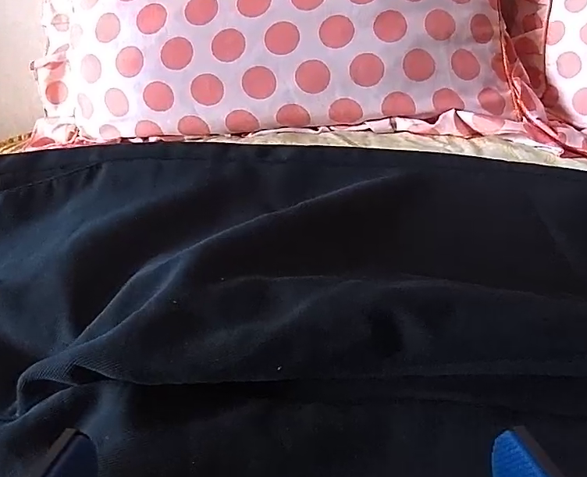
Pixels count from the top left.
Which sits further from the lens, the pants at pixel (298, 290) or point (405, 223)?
Point (405, 223)

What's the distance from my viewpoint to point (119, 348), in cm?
15.4 cm

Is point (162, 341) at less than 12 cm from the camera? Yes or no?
No

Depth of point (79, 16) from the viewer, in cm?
38.9 cm

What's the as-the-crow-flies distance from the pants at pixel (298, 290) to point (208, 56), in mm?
279 mm

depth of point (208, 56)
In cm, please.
38.3 cm

